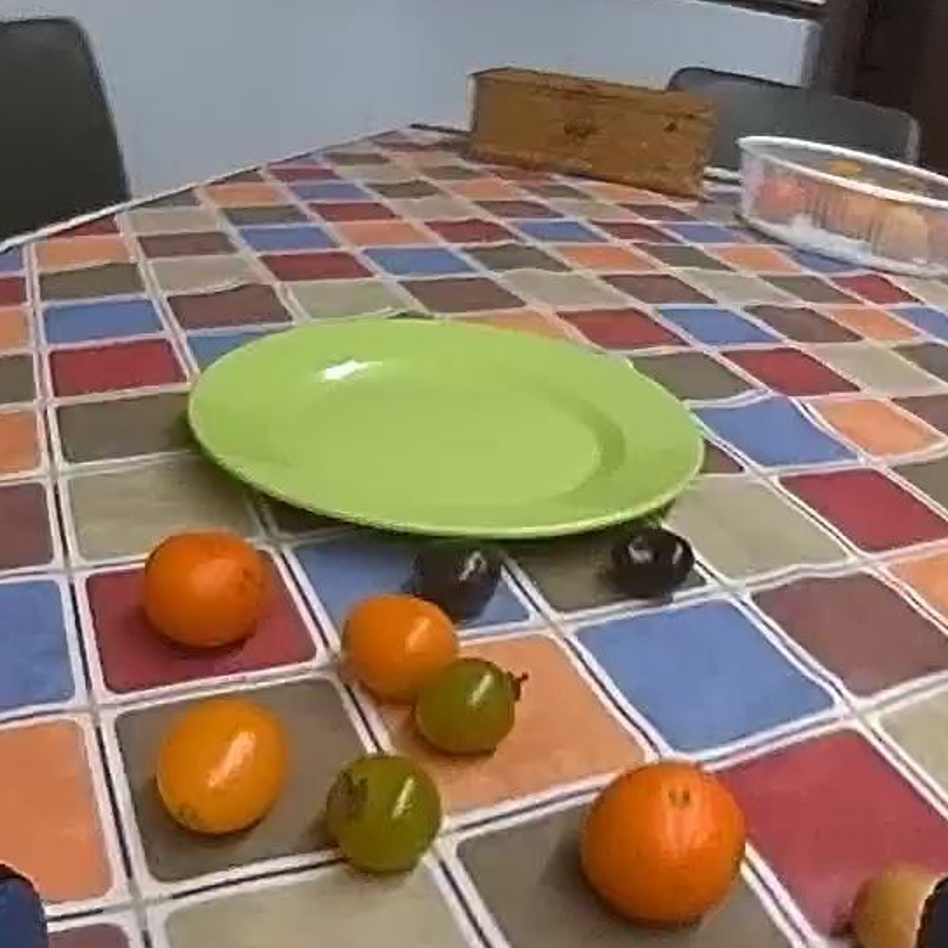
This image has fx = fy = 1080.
Prompt: A mislabeled point sits on the dark round fruit at x=451, y=573 although it was supposed to mark the large orange mandarin at x=664, y=833. Is the mistake an offset to the left or right?
Response: left

Prompt: Raising the minimum range of a depth filter until one of the dark round fruit at x=451, y=573 or the large orange mandarin at x=664, y=833 is dropped, which goes first?
Response: the large orange mandarin

Prompt: If you pan a magnifier upward starting at the photo's bottom edge, which of the large orange mandarin at x=664, y=833 or the dark round fruit at x=451, y=573 does it pass over first?
Response: the large orange mandarin

Prompt: If the large orange mandarin at x=664, y=833 were slid straight toward the dark round fruit at x=451, y=573, would it move left or right across the image?
Response: left

